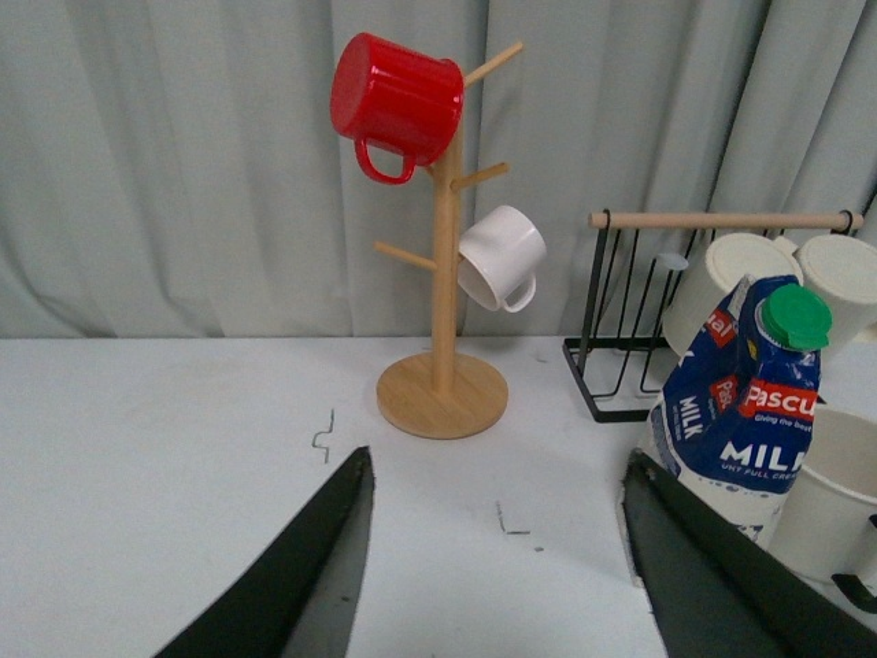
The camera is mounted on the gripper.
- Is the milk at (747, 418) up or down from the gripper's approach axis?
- You'd move down.
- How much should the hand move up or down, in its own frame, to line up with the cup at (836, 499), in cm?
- Move 17.6 cm down.
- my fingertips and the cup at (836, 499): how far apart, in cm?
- Distance is 32.7 cm.
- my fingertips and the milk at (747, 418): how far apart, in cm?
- Distance is 21.7 cm.
